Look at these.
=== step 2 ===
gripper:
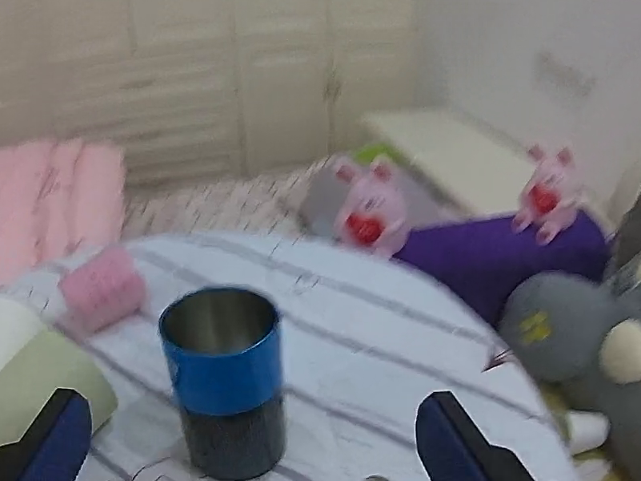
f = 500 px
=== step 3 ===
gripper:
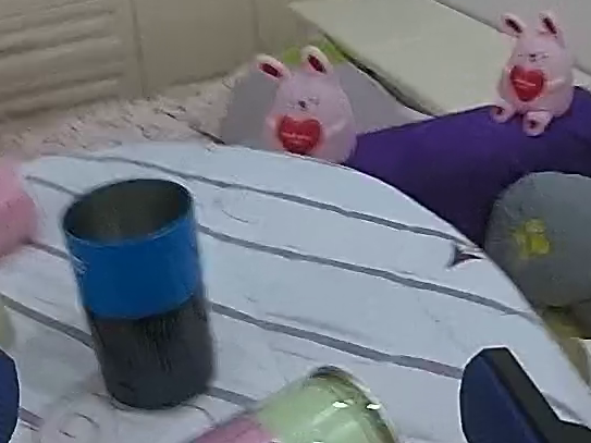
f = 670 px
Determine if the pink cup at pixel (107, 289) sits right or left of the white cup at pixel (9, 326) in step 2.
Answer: right
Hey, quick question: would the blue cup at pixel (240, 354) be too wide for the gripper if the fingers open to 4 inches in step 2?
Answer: no
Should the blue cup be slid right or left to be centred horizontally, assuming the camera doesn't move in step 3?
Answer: right
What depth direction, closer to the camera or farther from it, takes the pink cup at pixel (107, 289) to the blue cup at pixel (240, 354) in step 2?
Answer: closer
